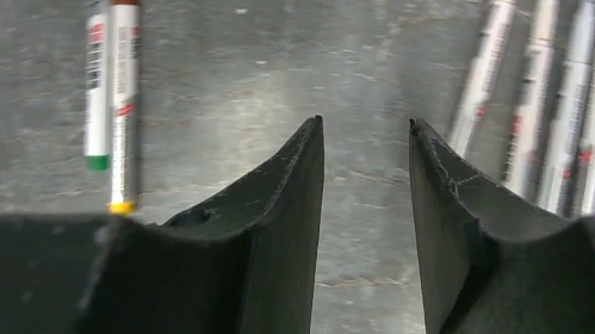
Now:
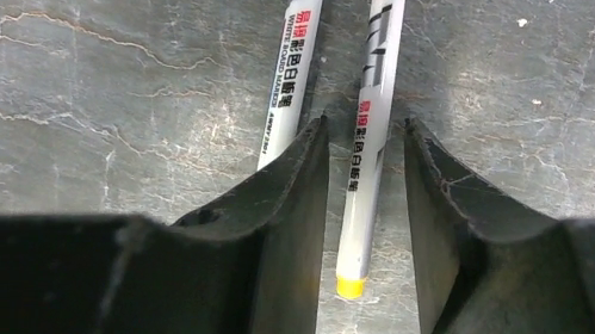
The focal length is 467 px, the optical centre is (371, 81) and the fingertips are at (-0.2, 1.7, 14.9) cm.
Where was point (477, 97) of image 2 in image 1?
[221, 65]
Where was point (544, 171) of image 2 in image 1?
[276, 110]
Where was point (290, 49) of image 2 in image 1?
[92, 49]
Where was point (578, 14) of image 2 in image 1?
out of view
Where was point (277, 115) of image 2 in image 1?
[87, 95]
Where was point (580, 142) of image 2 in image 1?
[296, 85]
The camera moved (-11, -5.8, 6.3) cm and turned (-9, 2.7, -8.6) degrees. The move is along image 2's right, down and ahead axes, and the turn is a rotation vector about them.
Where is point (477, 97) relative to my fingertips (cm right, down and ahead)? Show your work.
Same point in image 1: (221, 65)
Lens distortion: small
Corrected for the turn = (221, 65) rotated by (9, -2.7, 8.6) degrees = (203, -35)
Parallax in x = 203 − 477 = -274 px
Pixels from centre = 203 − 371 = -168 px
Depth = (focal length × move right − pixels from centre × move ahead) ÷ parallax = (467 × (-11) − (-168) × 6.3) ÷ (-274) = (-5137 − (-1058.4)) ÷ (-274) = -4078.6 ÷ (-274) = 14.9 cm
Right of the camera = (x − centre x) × depth ÷ focal length = (477 − 371) × 14.9 ÷ 467 = 3.4 cm
Down from the camera = (y − centre y) × depth ÷ focal length = (97 − 81) × 14.9 ÷ 467 = 0.5 cm
Offset = (right, down, depth) − fingertips = (3.4, 0.5, 14.9) − (-0.2, 1.7, 14.9) = (3.6, -1.2, 0.0) cm
Between the fingers? maybe
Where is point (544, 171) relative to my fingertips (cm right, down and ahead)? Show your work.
Same point in image 1: (276, 110)
Lens distortion: small
Corrected for the turn = (276, 110) rotated by (9, -2.7, 8.6) degrees = (255, 20)
Parallax in x = 255 − 544 = -289 px
Pixels from centre = 255 − 371 = -116 px
Depth = (focal length × move right − pixels from centre × move ahead) ÷ parallax = (467 × (-11) − (-116) × 6.3) ÷ (-289) = (-5137 − (-730.8)) ÷ (-289) = -4406.2 ÷ (-289) = 15.2 cm
Right of the camera = (x − centre x) × depth ÷ focal length = (544 − 371) × 15.2 ÷ 467 = 5.6 cm
Down from the camera = (y − centre y) × depth ÷ focal length = (171 − 81) × 15.2 ÷ 467 = 2.9 cm
Offset = (right, down, depth) − fingertips = (5.6, 2.9, 15.2) − (-0.2, 1.7, 14.9) = (5.8, 1.2, 0.3) cm
Between the fingers? no
